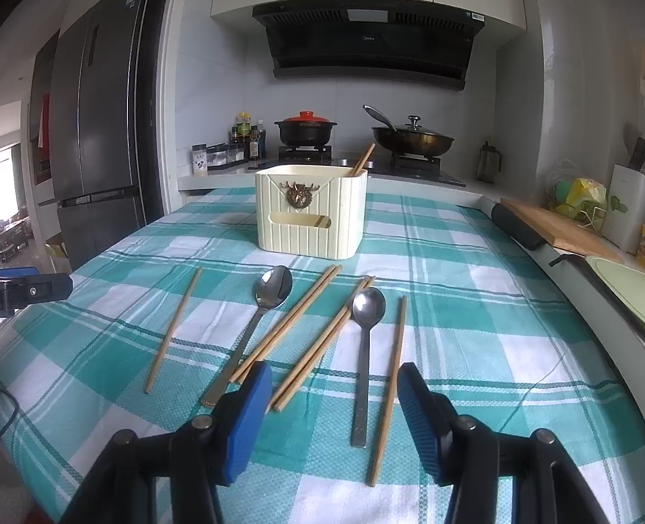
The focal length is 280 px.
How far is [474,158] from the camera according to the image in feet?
3.912

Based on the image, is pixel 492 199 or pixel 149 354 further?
pixel 492 199

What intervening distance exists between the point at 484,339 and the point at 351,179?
263 millimetres

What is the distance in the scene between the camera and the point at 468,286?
36.3cm

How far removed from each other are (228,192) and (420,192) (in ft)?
1.933

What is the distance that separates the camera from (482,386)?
20.4 centimetres

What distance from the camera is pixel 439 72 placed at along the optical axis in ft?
3.251

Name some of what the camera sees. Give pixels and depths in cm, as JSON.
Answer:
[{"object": "holder", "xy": [310, 215], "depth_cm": 41.1}]

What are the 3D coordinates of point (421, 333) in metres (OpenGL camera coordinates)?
(0.103, -0.073, -0.275)

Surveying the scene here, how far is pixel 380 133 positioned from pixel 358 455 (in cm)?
102.7

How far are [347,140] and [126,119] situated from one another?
1.005m

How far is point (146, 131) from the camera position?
0.785 metres

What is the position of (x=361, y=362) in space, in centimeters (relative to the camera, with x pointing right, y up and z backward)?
(3.5, -8.9, -23.9)

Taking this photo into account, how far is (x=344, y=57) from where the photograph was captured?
3.374 ft

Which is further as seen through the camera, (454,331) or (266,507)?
(454,331)

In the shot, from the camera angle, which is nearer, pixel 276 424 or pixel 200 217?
pixel 276 424

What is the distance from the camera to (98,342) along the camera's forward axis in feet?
0.781

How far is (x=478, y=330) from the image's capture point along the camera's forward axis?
0.906ft
